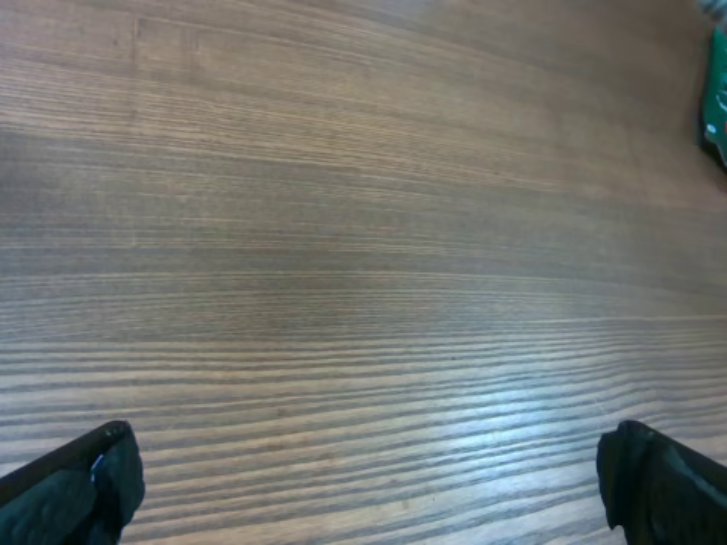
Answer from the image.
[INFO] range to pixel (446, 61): 17.4 inches
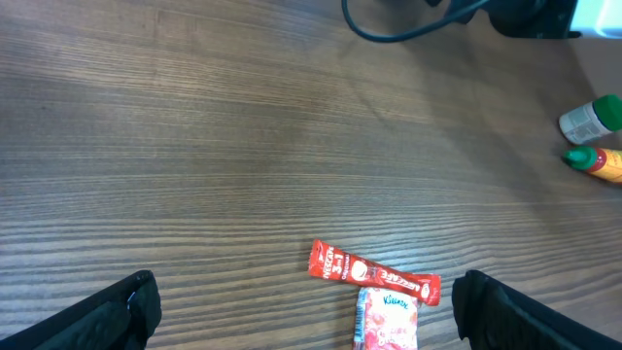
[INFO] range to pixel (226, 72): 13.1 inches
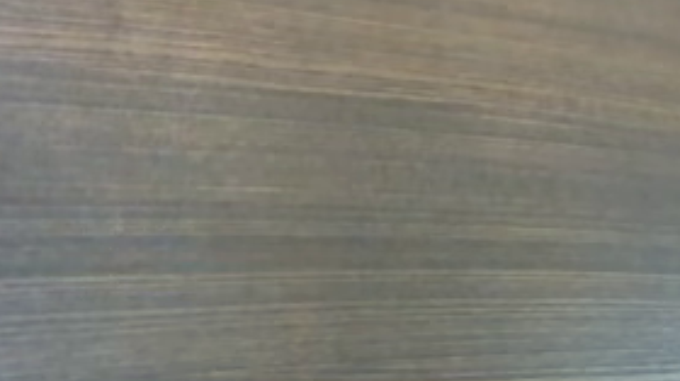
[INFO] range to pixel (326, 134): 13.1 inches
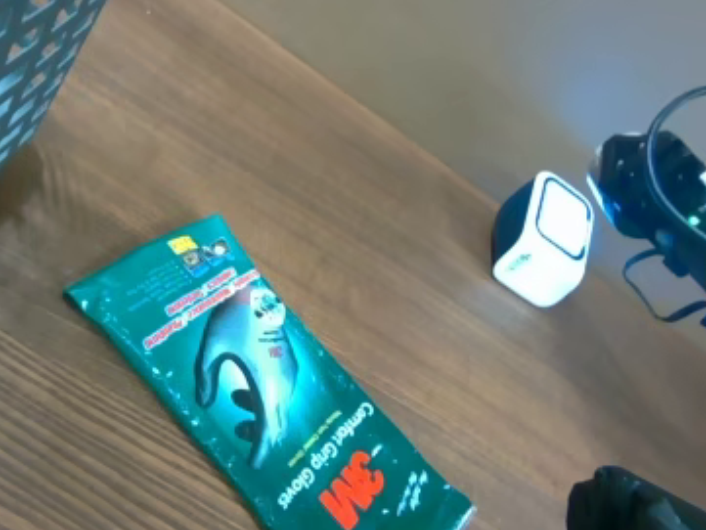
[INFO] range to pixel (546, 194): 28.2 inches
